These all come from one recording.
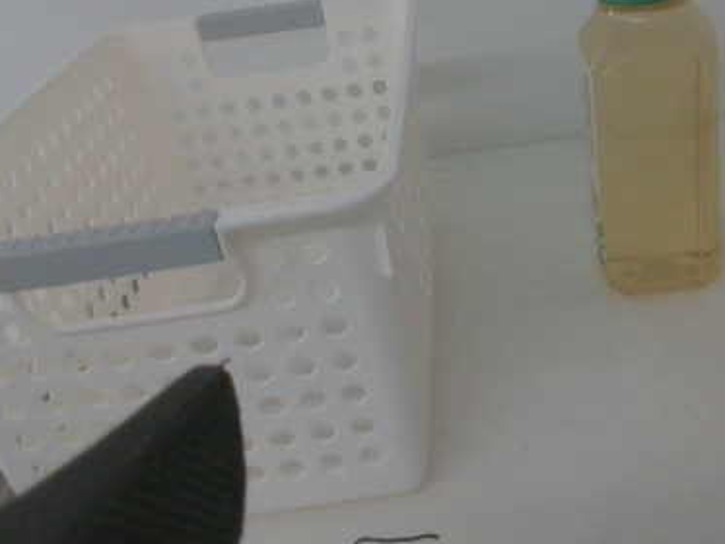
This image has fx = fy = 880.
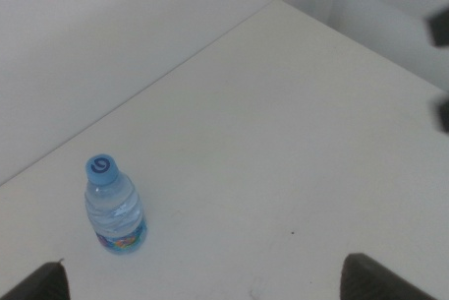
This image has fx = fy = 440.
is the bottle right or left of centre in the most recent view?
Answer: left
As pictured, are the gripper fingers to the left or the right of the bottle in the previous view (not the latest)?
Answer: left
